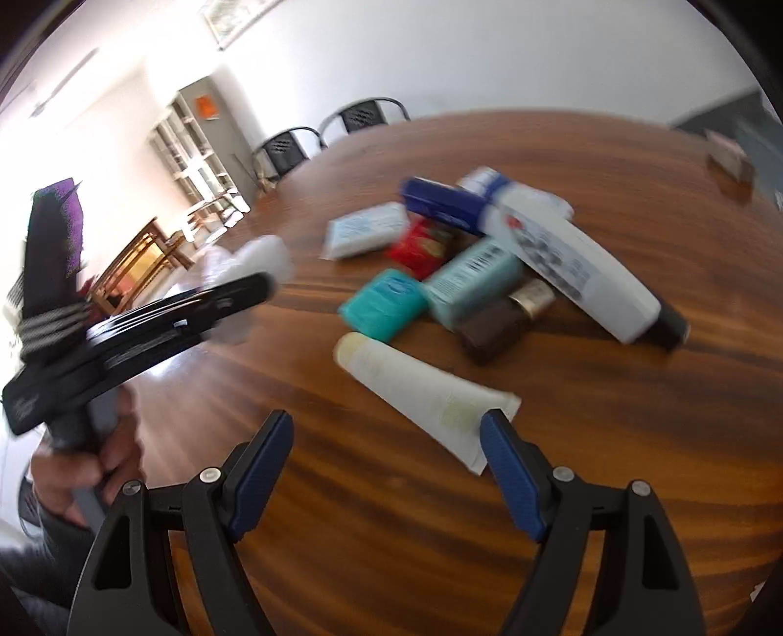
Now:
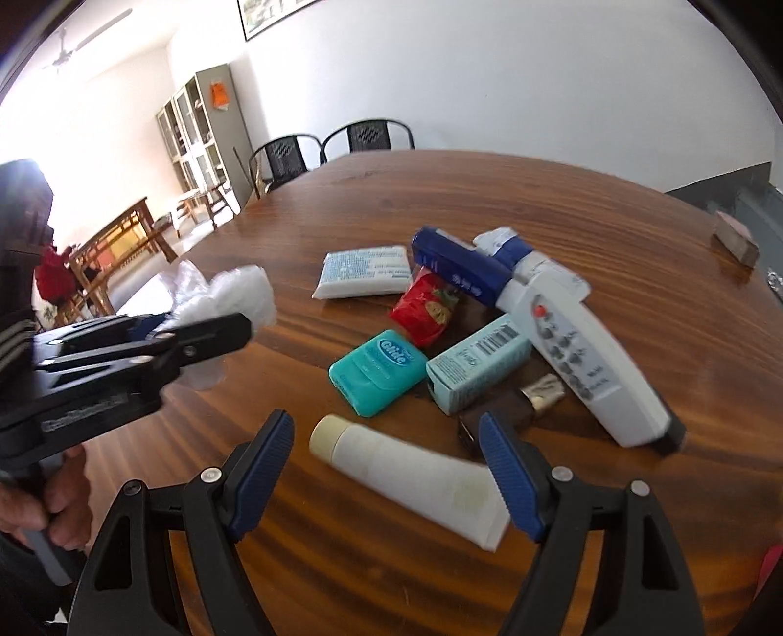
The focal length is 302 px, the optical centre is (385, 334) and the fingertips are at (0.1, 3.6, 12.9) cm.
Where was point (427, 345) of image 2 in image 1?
[427, 276]
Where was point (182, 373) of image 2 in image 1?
[221, 323]
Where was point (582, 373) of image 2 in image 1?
[565, 272]
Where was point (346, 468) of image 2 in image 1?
[361, 376]
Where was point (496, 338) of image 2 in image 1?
[484, 257]
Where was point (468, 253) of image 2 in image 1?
[448, 191]
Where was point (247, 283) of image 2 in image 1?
[268, 248]
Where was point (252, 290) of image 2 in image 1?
[273, 254]
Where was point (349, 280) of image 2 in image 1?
[355, 238]
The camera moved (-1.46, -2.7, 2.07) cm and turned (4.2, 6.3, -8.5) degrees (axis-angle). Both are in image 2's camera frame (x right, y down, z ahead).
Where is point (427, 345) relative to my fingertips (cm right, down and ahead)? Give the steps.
Match in image 1: (427, 276)
Lens distortion: small
Without the rotation = (427, 276) rotated by (-4.2, -6.3, 8.5) degrees = (400, 303)
Shift in y = 303 - 345 = -42 px
Pixels from centre = 303 - 334 = -31 px
Depth = (focal length × move down - pixels from centre × move ahead) / shift = (302 × (-2.7) - (-31) × 2.07) / (-42) = (-815.4 - (-64.17)) / (-42) = -751.23 / (-42) = 17.9 cm
Right of the camera = (x - centre x) × depth / focal length = (427 - 385) × 17.9 / 302 = 2.5 cm
Down from the camera = (y - centre y) × depth / focal length = (345 - 334) × 17.9 / 302 = 0.7 cm
From the fingertips = (right, down, depth) - fingertips = (2.5, 0.7, 17.9) - (0.1, 3.6, 12.9) = (2.4, -2.9, 5.0) cm
Between the fingers? no
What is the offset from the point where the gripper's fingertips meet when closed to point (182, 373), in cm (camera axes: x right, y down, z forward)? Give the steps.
Match in image 1: (221, 323)
Lens distortion: too large to triangulate
Depth ≈ 11.5 cm
Right of the camera ≈ -9.3 cm
Down from the camera ≈ 1.8 cm
From the fingertips = (right, down, depth) - fingertips = (-9.3, 1.8, 11.5) - (0.1, 3.6, 12.9) = (-9.4, -1.8, -1.4) cm
Between the fingers? no
